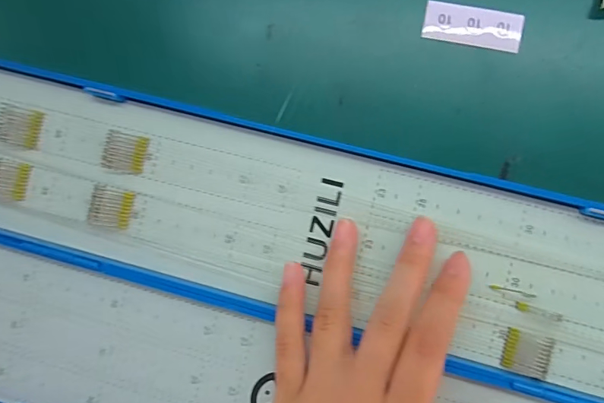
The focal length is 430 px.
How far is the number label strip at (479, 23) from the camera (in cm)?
20.6
